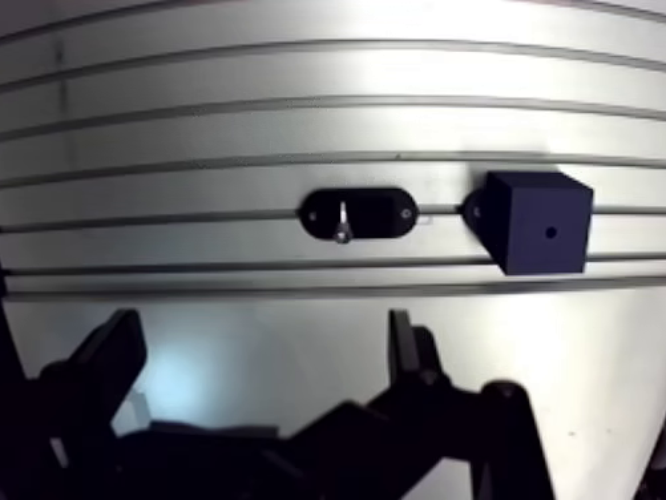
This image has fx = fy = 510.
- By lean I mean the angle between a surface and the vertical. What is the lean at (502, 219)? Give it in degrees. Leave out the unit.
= 9
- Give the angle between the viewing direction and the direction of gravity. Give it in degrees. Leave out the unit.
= 18
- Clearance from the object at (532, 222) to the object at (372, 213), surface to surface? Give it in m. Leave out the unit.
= 0.056
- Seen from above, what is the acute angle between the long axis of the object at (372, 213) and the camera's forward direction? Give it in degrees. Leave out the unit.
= 84
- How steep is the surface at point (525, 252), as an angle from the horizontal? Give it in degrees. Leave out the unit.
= 2
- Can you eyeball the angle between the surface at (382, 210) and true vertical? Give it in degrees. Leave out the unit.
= 71
